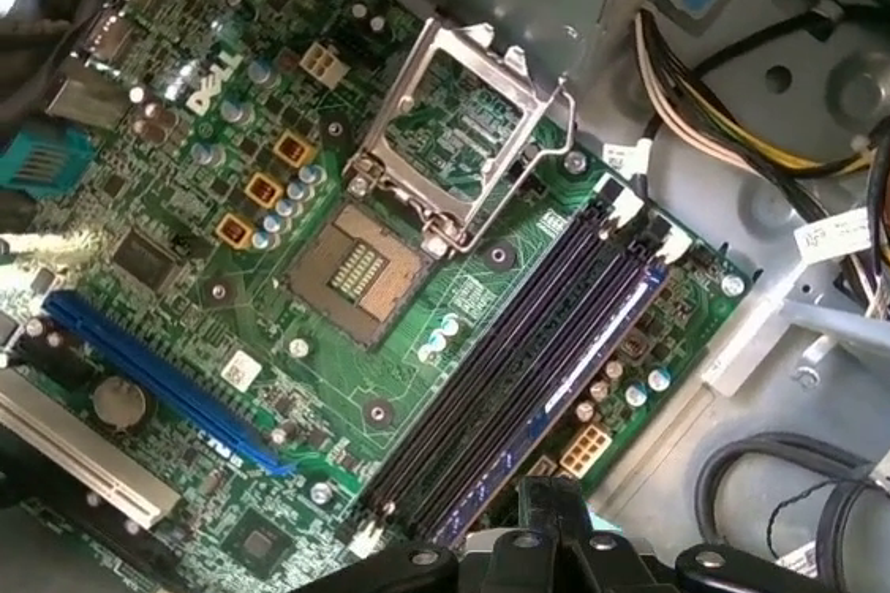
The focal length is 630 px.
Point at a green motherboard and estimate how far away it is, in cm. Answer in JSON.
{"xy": [212, 233], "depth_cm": 23.3}
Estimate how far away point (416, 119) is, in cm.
22.6
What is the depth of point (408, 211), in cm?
22.8
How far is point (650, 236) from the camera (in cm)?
21.1
